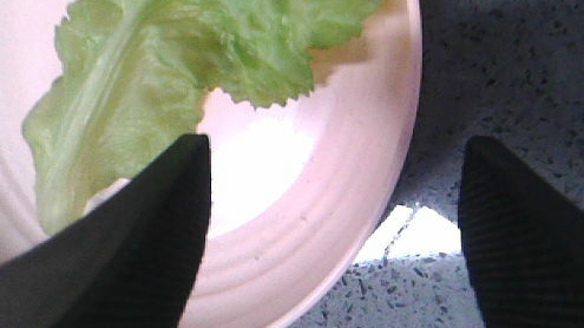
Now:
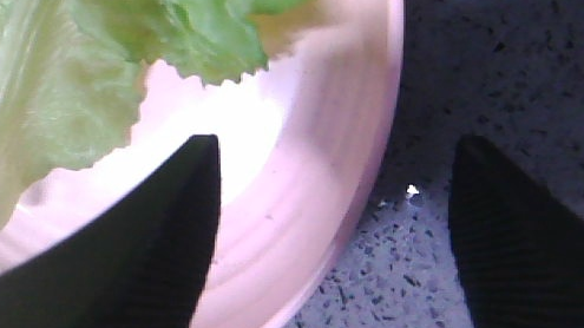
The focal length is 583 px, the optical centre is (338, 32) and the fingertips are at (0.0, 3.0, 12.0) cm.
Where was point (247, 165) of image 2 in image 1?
[283, 177]
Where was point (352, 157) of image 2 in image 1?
[375, 167]
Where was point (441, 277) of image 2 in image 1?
[445, 269]
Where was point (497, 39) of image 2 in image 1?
[489, 76]
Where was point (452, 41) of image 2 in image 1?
[454, 77]
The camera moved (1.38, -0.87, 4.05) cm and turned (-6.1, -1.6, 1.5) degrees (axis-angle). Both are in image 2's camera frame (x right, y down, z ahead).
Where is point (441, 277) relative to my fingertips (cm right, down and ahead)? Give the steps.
Same point in image 1: (445, 269)
Lens distortion: small
Without the rotation = (445, 269) rotated by (6.1, 1.6, -1.5) degrees = (463, 198)
Shift in y = 198 - 277 = -79 px
Pixels from centre = 198 - 32 = 166 px
Depth = (focal length * move down - pixels from centre * move ahead) / shift = (583 * (-0.87) - 166 * 4.05) / (-79) = (-507.21 - 672.3) / (-79) = -1179.51 / (-79) = 14.9 cm
Right of the camera = (x - centre x) * depth / focal length = (441 - 338) * 14.9 / 583 = 2.6 cm
Down from the camera = (y - centre y) * depth / focal length = (277 - 32) * 14.9 / 583 = 6.3 cm
Offset = (right, down, depth) - fingertips = (2.6, 6.3, 14.9) - (0.0, 3.0, 12.0) = (2.6, 3.3, 2.9) cm
Between the fingers? no
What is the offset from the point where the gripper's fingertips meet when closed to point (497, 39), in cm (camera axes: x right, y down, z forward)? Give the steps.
Same point in image 1: (489, 76)
Lens distortion: small
Without the rotation = (489, 76) rotated by (6.1, 1.6, -1.5) degrees = (506, 10)
Shift in y = 10 - 39 = -29 px
Pixels from centre = 10 - 32 = -22 px
Depth = (focal length * move down - pixels from centre * move ahead) / shift = (583 * (-0.87) - (-22) * 4.05) / (-29) = (-507.21 - (-89.1)) / (-29) = -418.11 / (-29) = 14.4 cm
Right of the camera = (x - centre x) * depth / focal length = (497 - 338) * 14.4 / 583 = 3.9 cm
Down from the camera = (y - centre y) * depth / focal length = (39 - 32) * 14.4 / 583 = 0.2 cm
Offset = (right, down, depth) - fingertips = (3.9, 0.2, 14.4) - (0.0, 3.0, 12.0) = (3.9, -2.8, 2.4) cm
Between the fingers? no
